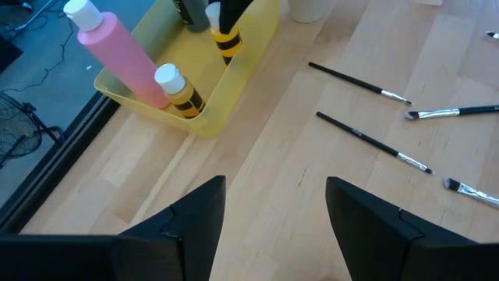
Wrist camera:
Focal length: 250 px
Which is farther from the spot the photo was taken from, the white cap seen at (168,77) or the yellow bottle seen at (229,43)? the yellow bottle
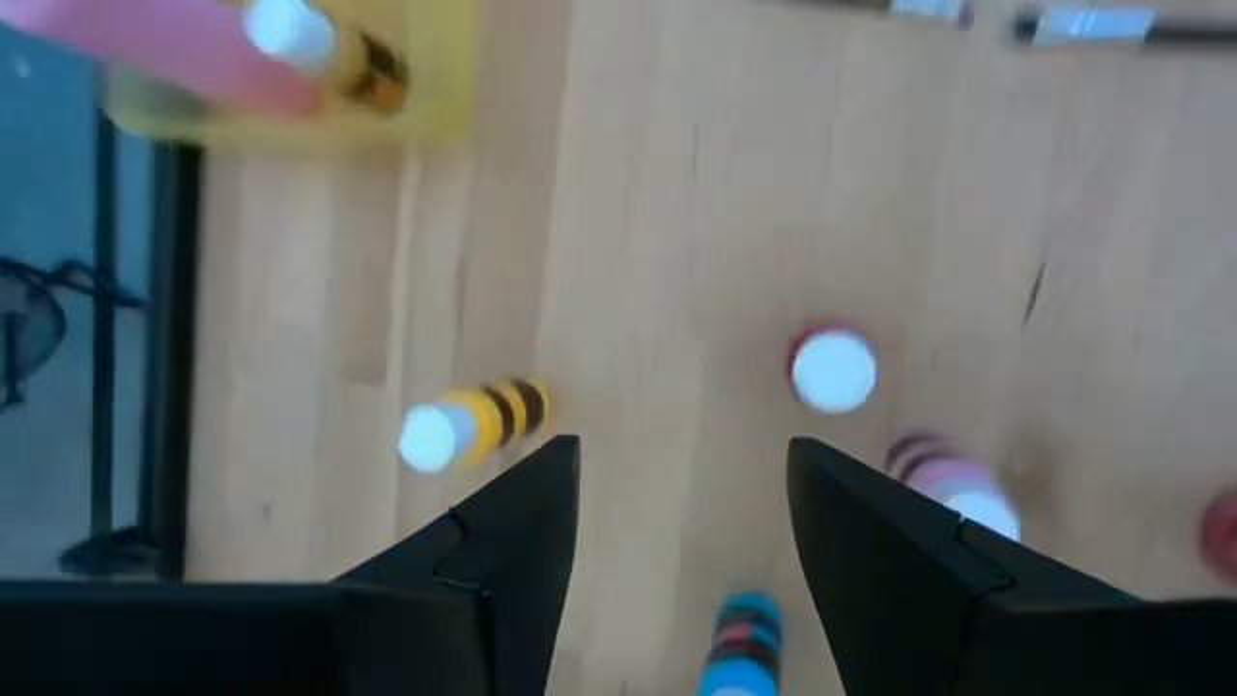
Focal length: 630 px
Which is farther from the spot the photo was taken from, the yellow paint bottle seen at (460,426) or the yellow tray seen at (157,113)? the yellow tray
